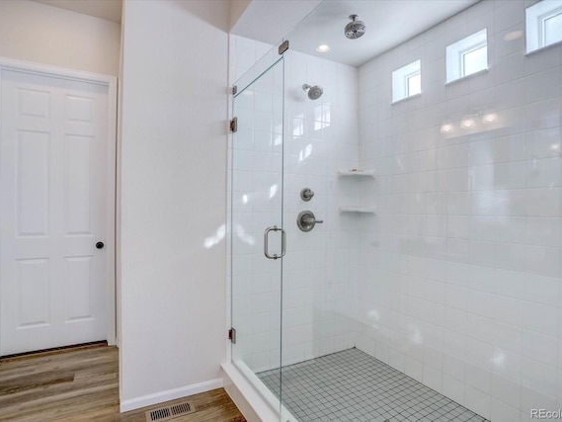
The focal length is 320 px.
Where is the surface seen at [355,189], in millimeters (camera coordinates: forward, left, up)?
(2428, -562, 165)

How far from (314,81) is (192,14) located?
0.92m

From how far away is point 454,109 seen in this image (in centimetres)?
201

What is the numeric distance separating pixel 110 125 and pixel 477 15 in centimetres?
282

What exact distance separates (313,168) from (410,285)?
1.07 m

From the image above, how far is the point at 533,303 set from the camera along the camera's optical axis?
5.46 ft

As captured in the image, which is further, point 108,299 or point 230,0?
point 108,299

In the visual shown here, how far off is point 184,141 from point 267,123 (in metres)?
0.55

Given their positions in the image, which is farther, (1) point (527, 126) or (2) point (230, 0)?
(2) point (230, 0)

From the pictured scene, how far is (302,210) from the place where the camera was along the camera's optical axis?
2199 millimetres

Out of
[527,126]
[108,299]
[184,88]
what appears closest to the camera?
[527,126]

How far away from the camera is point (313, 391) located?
1856 millimetres

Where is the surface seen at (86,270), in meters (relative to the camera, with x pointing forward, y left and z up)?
(2.76, 1.69, -0.51)

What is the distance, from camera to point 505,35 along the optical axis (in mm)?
1751

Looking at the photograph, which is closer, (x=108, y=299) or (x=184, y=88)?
(x=184, y=88)

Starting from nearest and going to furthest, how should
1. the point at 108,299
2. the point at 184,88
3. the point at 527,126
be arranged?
1. the point at 527,126
2. the point at 184,88
3. the point at 108,299

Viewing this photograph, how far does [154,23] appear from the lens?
1.97 metres

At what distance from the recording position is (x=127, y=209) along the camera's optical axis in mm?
1906

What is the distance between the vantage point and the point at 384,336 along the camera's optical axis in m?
2.26

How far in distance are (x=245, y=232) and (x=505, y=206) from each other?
1537 millimetres

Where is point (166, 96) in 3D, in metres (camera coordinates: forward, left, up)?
(2.01, 0.72, 0.72)

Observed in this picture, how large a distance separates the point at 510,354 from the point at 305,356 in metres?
1.16

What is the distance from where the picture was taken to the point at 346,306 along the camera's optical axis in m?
2.38
